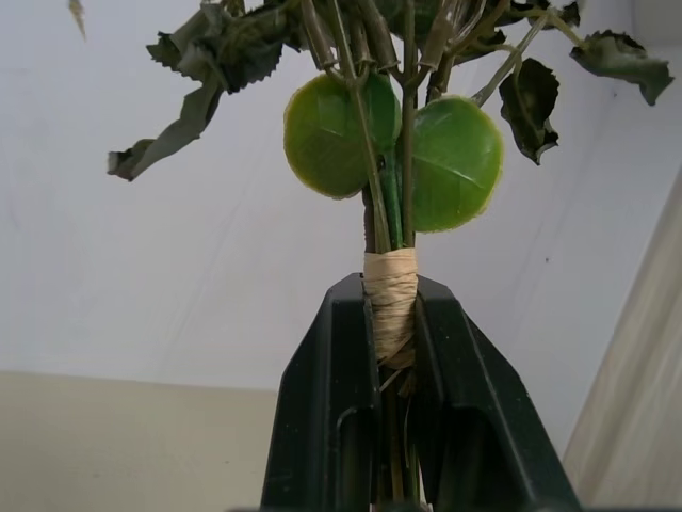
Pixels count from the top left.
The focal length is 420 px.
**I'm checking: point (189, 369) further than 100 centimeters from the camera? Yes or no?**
no

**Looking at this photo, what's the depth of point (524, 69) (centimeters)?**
Estimated at 10.5 centimeters.

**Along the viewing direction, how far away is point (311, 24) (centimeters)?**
Its depth is about 8.5 centimeters.

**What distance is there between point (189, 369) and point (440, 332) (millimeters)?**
Approximately 587 millimeters.

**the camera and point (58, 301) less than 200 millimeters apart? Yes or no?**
no

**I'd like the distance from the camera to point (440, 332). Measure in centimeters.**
Roughly 7.2 centimeters.

